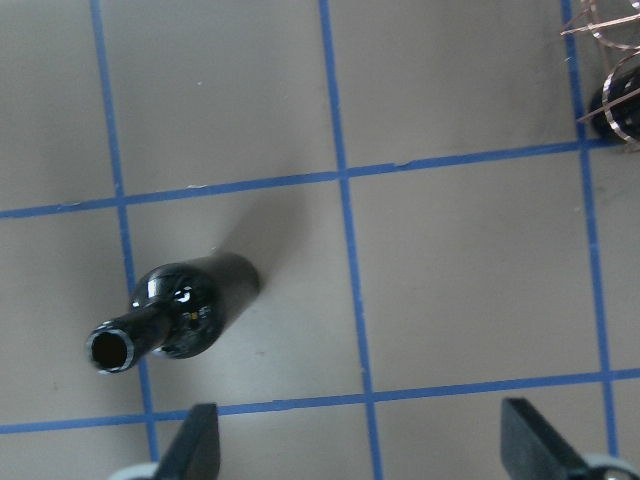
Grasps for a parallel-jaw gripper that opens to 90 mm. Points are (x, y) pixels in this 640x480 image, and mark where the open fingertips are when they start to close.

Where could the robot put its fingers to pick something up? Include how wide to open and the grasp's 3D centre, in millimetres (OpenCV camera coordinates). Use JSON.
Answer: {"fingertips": [[120, 295], [160, 370]], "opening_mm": 50, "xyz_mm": [-110, 57, 273]}

